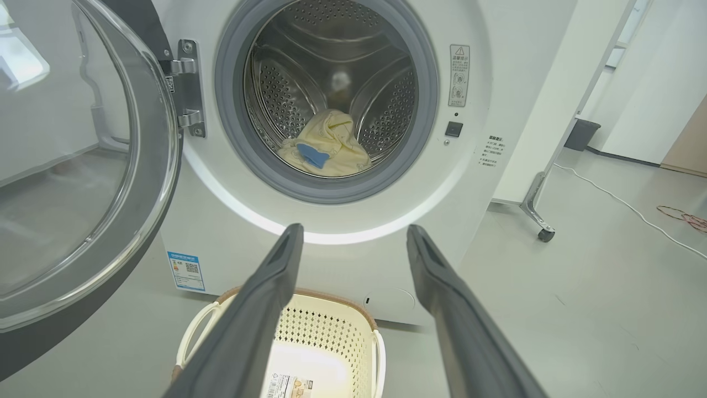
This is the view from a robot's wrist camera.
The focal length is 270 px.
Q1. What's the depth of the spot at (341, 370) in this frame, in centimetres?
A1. About 49.8 centimetres.

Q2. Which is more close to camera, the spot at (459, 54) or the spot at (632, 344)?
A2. The spot at (459, 54).

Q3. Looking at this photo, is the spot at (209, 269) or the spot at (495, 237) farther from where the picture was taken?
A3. The spot at (495, 237).

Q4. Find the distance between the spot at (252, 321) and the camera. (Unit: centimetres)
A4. About 6.7 centimetres.

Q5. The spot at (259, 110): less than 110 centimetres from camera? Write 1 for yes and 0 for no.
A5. 1

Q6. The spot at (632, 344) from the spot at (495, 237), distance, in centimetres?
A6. About 46.1 centimetres.

